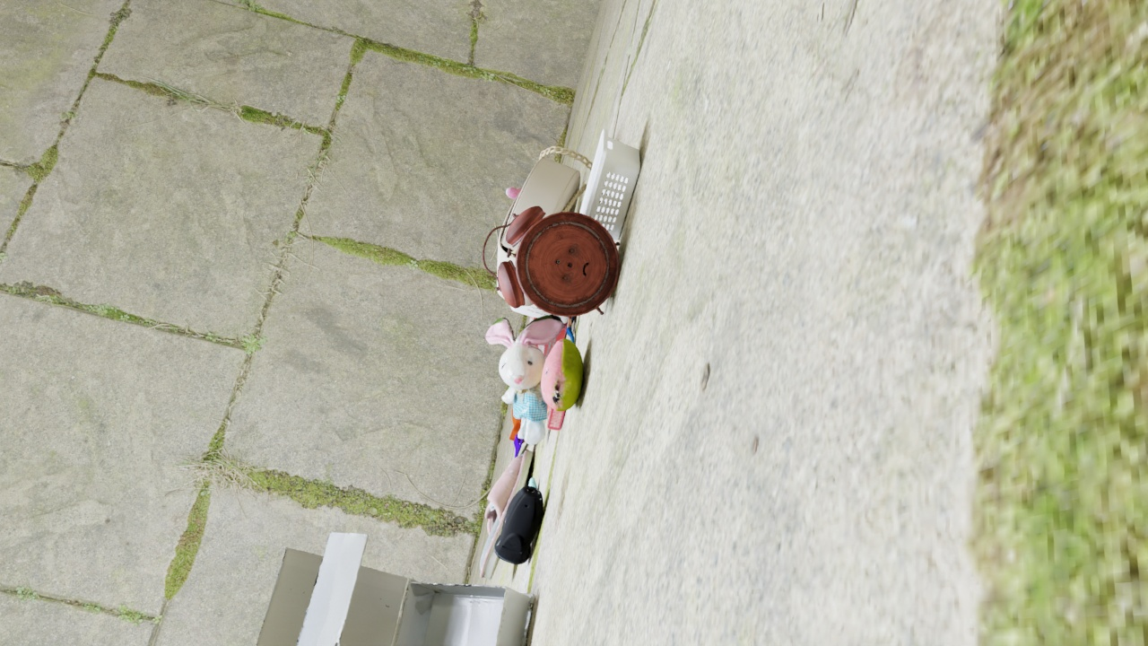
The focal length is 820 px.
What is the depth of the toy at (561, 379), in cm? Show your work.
Edges: (567, 338), (556, 410)
True span across the line of sight ~ 9.2 cm
Apparent span = sqrt((567 - 556)**2 + (410 - 338)**2) = 73 px
Depth = focal length * true span / apparent span = 820 * 9.2 / 73 = 103.3 cm
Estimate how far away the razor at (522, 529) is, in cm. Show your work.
Edges: (534, 486), (508, 562)
True span across the line of sight ~ 11.3 cm
Apparent span = sqrt((534 - 508)**2 + (562 - 486)**2) = 80 px
Depth = focal length * true span / apparent span = 820 * 11.3 / 80 = 115.8 cm
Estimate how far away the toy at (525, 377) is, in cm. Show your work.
Edges: (504, 317), (535, 444)
True span across the line of sight ~ 20.5 cm
Apparent span = sqrt((535 - 504)**2 + (444 - 317)**2) = 131 px
Depth = focal length * true span / apparent span = 820 * 20.5 / 131 = 128.3 cm
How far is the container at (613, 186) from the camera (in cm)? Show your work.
Edges: (637, 148), (612, 238)
True span across the line of sight ~ 11.4 cm
Apparent span = sqrt((637 - 612)**2 + (238 - 148)**2) = 93 px
Depth = focal length * true span / apparent span = 820 * 11.4 / 93 = 100.5 cm
